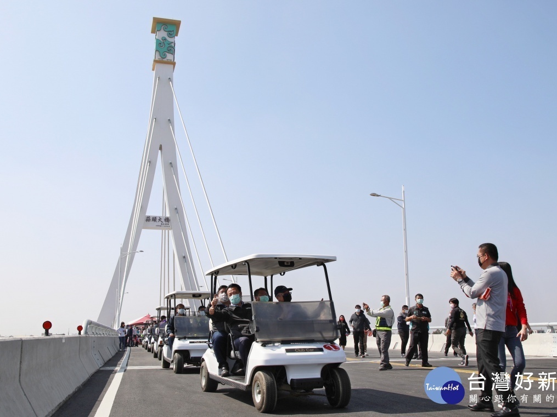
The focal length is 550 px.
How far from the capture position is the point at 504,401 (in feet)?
18.2

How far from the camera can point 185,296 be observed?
16770 millimetres

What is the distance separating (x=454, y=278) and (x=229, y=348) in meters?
3.61

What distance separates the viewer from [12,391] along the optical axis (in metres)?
5.09

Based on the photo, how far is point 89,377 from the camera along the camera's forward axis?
35.5ft

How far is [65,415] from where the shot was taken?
6312 millimetres

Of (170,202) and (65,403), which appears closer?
(65,403)

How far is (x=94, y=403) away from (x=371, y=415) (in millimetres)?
3765

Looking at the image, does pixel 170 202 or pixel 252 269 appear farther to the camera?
pixel 170 202

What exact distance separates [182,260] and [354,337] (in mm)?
16516

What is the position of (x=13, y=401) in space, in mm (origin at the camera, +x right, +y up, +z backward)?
(-2457, -1792, -5000)

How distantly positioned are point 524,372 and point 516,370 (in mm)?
4905

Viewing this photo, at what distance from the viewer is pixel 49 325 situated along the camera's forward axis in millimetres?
7782

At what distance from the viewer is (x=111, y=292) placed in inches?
1287

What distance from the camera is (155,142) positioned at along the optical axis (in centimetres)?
3262

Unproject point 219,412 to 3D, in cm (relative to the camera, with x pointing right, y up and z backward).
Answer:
(-69, -241, -643)

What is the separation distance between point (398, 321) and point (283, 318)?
26.9 ft

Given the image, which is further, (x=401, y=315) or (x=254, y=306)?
(x=401, y=315)

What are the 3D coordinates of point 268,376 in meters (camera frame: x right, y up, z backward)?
(-0.12, -1.99, -6.47)

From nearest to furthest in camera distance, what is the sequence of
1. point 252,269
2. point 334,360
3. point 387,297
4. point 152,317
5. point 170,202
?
point 334,360 < point 252,269 < point 387,297 < point 170,202 < point 152,317

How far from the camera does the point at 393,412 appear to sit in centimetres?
619

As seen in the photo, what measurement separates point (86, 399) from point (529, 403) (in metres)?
5.84

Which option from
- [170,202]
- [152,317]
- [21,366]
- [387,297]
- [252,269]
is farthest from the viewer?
[152,317]
